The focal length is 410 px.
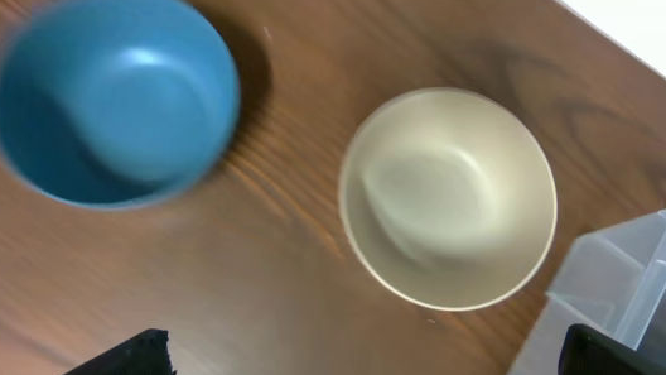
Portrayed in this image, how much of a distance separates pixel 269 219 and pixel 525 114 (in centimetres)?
26.2

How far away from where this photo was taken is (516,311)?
1.143 ft

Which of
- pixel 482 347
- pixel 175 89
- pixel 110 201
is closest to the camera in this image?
pixel 110 201

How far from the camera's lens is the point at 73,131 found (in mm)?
350

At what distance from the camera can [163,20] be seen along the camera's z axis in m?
0.336

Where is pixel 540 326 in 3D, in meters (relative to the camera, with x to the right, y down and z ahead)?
(0.183, 0.122, 0.345)

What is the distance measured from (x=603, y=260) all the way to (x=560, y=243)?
0.200 ft

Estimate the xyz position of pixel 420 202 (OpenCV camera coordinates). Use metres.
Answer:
(0.079, 0.014, 0.362)

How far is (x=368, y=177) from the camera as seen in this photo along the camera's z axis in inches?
14.22

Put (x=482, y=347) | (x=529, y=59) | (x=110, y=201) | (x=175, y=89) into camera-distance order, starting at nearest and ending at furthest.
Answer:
(x=110, y=201), (x=482, y=347), (x=175, y=89), (x=529, y=59)

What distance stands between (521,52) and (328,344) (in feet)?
1.093

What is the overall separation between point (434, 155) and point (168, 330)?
26.7 centimetres

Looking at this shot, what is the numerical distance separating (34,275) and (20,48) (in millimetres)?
170

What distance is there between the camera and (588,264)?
323 millimetres

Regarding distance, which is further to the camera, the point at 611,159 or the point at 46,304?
the point at 611,159

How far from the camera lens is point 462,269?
346 millimetres

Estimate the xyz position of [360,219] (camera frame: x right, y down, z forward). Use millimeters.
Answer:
(22, 26, 329)

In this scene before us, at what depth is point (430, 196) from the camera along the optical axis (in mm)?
364

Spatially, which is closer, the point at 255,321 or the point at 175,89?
the point at 255,321

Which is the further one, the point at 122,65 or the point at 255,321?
the point at 122,65

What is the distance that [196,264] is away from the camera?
1.112ft

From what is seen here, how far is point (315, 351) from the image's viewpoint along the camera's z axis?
331mm

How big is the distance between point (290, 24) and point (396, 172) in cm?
17.0
